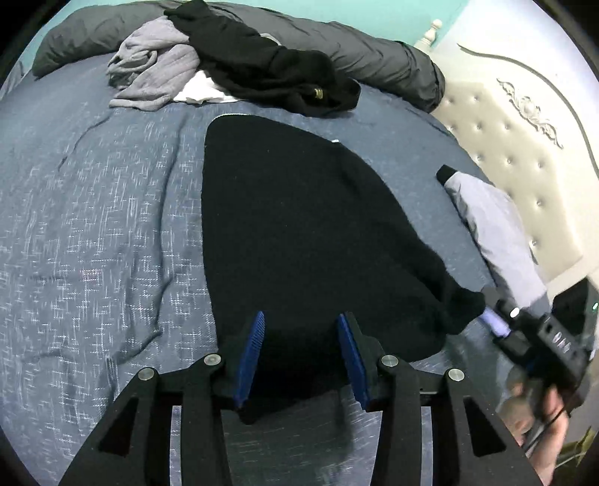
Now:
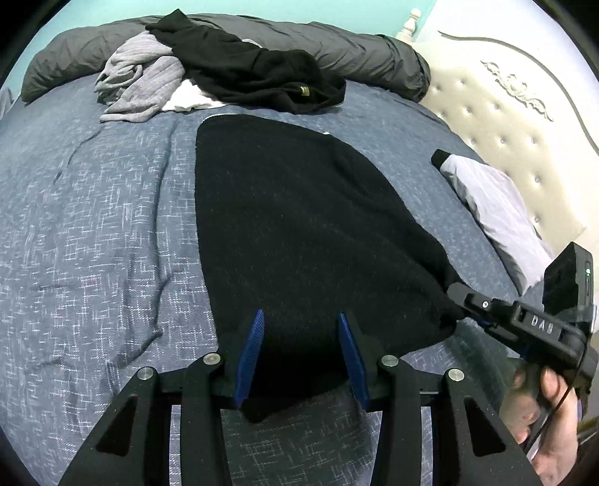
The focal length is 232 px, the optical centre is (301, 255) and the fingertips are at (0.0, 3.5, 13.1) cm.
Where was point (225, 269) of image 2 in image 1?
[228, 273]
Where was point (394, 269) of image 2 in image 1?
[393, 280]
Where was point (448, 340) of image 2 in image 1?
[437, 353]
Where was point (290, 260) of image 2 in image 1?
[292, 267]
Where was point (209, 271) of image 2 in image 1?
[211, 274]
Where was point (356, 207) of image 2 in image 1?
[359, 219]
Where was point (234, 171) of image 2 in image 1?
[242, 174]
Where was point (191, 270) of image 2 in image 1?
[194, 272]
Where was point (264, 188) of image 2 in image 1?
[271, 194]
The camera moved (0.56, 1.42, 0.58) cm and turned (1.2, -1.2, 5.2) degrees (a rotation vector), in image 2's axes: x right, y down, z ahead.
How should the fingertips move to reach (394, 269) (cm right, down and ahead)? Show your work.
Match in image 1: (393, 280)
Lens distortion: small
Without the rotation = (393, 280) rotated by (-1.2, 1.2, -5.2) degrees = (401, 276)
Parallax in x = 401 - 394 = 7 px, too small to triangulate
Estimated depth ≈ 18.8 cm
Right of the camera ≈ 8.0 cm
Down from the camera ≈ 1.2 cm
Offset = (right, down, depth) - fingertips = (8.0, 1.2, 18.8) - (0.0, 3.5, 13.1) = (8.0, -2.3, 5.7) cm
If I closed now, would that point be between the fingertips? no
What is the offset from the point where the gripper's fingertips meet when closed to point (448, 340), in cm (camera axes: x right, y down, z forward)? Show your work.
Match in image 1: (437, 353)
Lens distortion: too large to triangulate
Estimated depth ≈ 20.2 cm
Right of the camera ≈ 16.0 cm
Down from the camera ≈ 9.2 cm
Offset = (right, down, depth) - fingertips = (16.0, 9.2, 20.2) - (0.0, 3.5, 13.1) = (16.0, 5.7, 7.1) cm
If I closed now, would that point be between the fingertips? no
